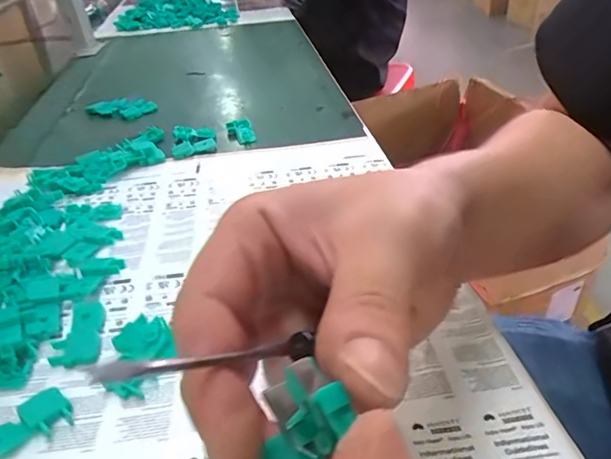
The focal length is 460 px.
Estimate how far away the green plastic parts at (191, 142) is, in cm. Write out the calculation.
Edges: (171, 148), (216, 148)
True span ≈ 4.6 cm
Span in the image = 216 - 171 = 45 px
Depth = focal length × true span / span in the image = 460 × 4.6 / 45 = 47.0 cm
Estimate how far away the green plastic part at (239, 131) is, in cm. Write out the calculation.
Edges: (238, 118), (244, 145)
True span ≈ 2.9 cm
Span in the image = √((244 - 238)² + (145 - 118)²) = 28 px
Depth = focal length × true span / span in the image = 460 × 2.9 / 28 = 47.6 cm
